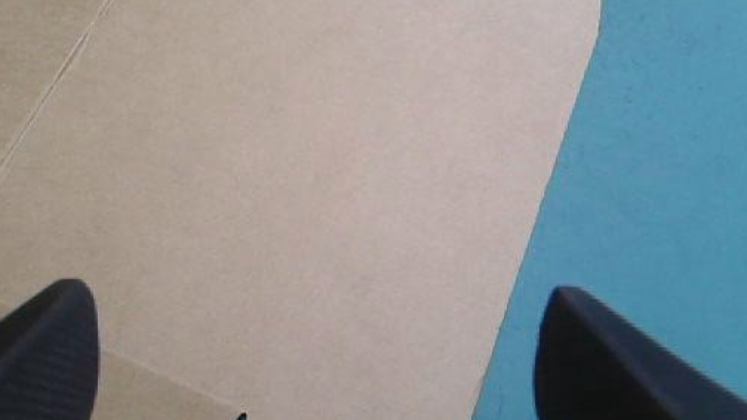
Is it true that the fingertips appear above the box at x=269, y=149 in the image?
No.
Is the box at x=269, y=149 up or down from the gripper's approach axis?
Down.
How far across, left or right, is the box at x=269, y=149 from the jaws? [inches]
Left by 1.0 inches.
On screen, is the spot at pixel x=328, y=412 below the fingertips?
Yes.
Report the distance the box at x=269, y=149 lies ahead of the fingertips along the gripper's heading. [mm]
277 millimeters.
